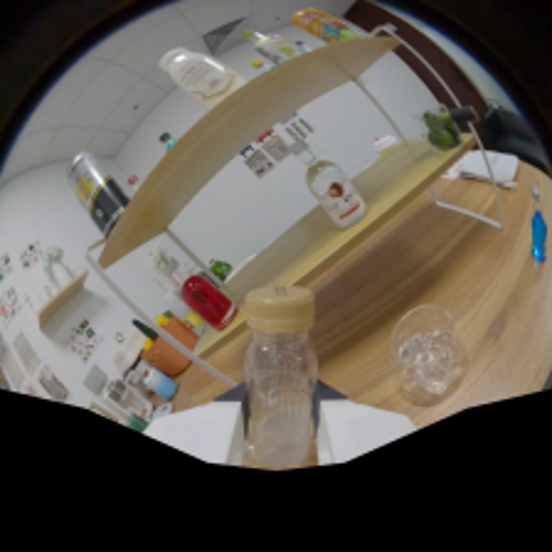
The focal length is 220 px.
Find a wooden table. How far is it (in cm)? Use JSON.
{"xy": [407, 289], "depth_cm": 28.9}
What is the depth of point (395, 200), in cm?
17.2
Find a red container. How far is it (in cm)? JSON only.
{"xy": [210, 299], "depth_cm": 23.2}
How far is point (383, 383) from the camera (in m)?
0.21
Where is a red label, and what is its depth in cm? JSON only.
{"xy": [336, 198], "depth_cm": 18.5}
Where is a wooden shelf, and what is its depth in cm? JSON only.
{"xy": [264, 117], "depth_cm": 22.2}
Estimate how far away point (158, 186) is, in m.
0.17
